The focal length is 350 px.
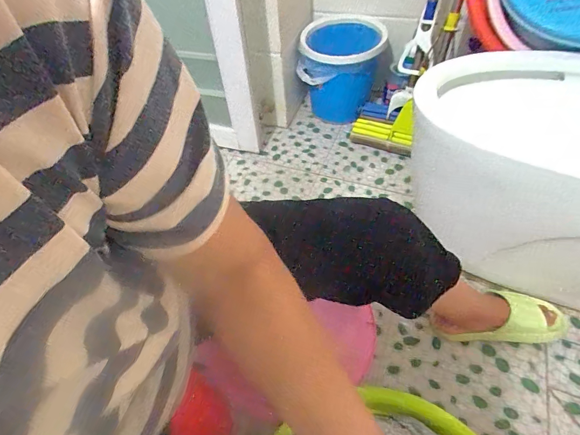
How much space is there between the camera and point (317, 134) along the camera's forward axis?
1243 millimetres

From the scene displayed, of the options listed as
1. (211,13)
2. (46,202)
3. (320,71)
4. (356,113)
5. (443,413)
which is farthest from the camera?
(356,113)

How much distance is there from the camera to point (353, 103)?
1.26 meters

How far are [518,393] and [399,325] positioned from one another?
240 millimetres

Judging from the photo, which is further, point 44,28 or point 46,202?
point 46,202

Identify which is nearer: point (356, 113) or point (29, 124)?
point (29, 124)

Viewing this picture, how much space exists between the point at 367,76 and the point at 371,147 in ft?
0.74

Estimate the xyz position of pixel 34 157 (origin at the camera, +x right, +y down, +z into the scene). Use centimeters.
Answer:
(-10.5, -2.5, 13.8)

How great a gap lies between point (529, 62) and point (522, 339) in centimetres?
57.1

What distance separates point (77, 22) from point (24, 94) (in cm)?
3.7

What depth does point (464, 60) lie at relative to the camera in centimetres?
77.5

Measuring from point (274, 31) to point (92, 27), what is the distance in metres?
0.96

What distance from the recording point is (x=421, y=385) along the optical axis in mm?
740

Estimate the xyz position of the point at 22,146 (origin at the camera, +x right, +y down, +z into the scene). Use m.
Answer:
(-0.107, -0.029, 0.134)

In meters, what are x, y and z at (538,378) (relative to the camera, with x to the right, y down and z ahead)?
(0.490, 0.317, 0.737)

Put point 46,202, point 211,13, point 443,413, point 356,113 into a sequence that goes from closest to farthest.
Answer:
point 46,202 < point 443,413 < point 211,13 < point 356,113

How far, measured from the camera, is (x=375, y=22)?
120.3cm

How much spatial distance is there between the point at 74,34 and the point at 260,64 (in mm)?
1048

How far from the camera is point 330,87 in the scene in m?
1.22

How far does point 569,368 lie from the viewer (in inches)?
29.45

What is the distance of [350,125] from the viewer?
48.50 inches

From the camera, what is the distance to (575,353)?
0.77m

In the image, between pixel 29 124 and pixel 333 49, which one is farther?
pixel 333 49
